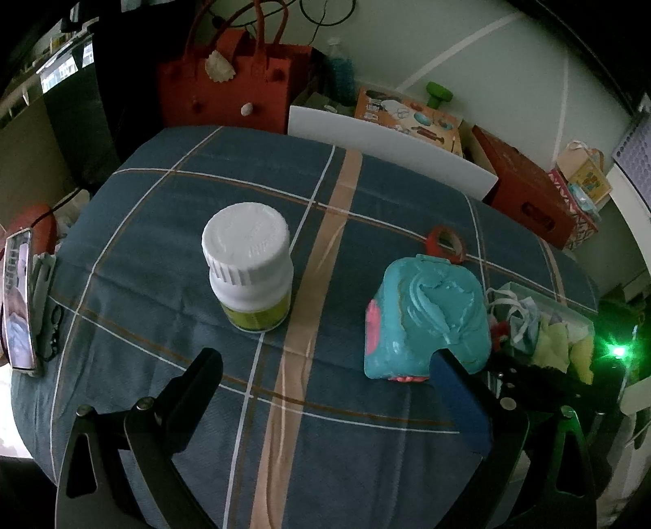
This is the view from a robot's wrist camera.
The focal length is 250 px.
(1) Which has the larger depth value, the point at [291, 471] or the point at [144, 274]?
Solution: point at [144, 274]
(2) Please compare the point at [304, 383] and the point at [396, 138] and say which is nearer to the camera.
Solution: point at [304, 383]
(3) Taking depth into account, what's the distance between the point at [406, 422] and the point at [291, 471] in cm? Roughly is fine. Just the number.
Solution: 10
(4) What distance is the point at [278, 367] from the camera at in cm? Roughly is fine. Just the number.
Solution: 19
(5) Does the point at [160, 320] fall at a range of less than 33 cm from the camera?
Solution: yes
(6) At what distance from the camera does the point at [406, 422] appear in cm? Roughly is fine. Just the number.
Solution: 18
